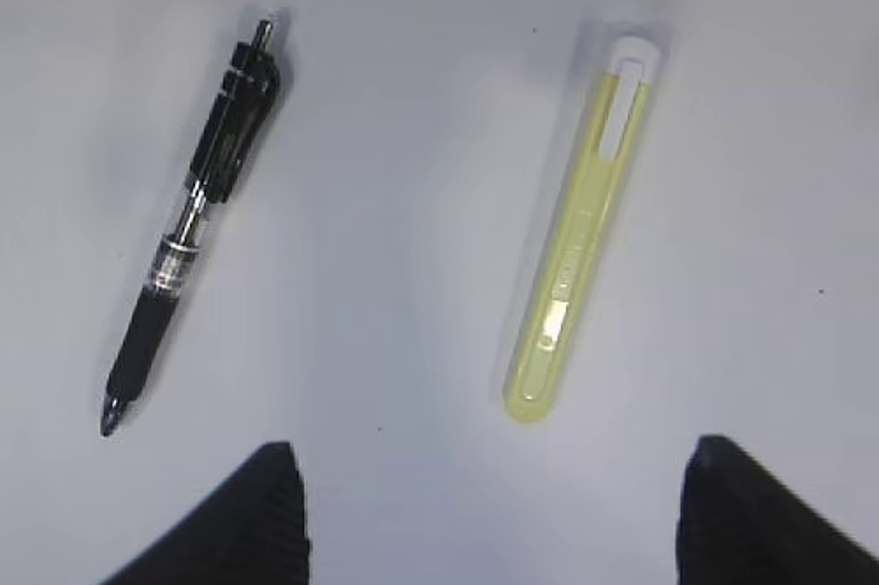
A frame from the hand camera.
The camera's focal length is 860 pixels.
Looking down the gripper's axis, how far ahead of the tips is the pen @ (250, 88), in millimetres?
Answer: Approx. 166 millimetres
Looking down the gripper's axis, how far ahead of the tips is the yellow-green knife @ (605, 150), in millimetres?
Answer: Approx. 153 millimetres
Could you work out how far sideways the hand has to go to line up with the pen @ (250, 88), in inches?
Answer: 2.7 inches to the left
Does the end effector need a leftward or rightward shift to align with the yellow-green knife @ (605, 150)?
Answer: Right
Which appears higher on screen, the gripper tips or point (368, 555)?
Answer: The gripper tips
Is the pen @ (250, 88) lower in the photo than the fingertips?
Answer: No
